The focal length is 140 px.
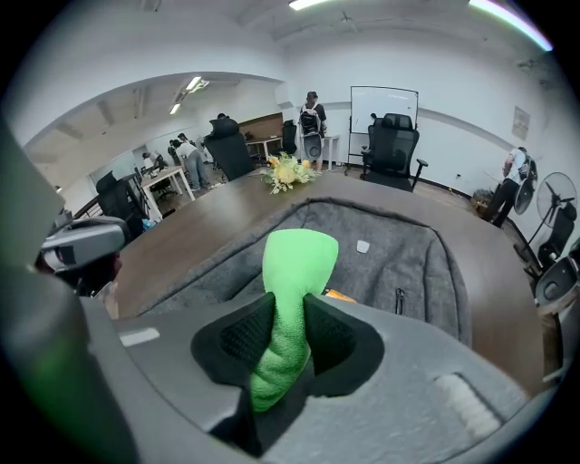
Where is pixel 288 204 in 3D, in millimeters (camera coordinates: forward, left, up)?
(394, 7, 66)

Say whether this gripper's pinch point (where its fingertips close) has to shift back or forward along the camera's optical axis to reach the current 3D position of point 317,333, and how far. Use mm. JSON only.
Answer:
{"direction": "back", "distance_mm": 29}

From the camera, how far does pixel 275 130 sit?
3.342 meters

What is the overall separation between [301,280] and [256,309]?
0.132 ft

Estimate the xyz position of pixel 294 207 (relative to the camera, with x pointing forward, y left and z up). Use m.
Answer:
(0.257, -0.007, 0.036)

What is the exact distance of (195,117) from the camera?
4075mm

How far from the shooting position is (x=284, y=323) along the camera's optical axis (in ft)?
0.298

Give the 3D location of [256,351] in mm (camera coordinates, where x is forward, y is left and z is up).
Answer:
(73, 23, -85)

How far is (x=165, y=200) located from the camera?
2805mm

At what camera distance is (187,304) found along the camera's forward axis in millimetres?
112

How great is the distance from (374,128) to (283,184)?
1.549 meters

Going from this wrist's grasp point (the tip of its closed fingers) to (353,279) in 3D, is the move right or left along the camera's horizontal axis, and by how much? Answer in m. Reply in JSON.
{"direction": "right", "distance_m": 0.090}

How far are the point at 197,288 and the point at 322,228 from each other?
0.690ft

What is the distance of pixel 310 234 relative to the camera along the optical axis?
120 millimetres

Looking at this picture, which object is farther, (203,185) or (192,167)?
(203,185)

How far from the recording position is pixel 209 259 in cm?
15.7

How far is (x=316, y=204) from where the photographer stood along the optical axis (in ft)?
0.870

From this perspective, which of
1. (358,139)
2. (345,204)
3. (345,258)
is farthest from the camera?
(358,139)

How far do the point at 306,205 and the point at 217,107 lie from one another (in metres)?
6.109

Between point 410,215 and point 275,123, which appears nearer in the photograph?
point 410,215

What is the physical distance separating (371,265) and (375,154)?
1.664m

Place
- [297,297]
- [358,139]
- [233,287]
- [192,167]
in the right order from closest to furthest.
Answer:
[297,297], [233,287], [358,139], [192,167]

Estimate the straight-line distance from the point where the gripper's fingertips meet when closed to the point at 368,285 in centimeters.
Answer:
11.9

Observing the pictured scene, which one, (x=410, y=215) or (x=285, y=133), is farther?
(x=285, y=133)

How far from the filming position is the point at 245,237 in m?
0.198

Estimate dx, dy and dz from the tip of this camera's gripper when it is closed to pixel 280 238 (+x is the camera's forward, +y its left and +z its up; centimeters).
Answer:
(1.3, 0.2, 4.3)
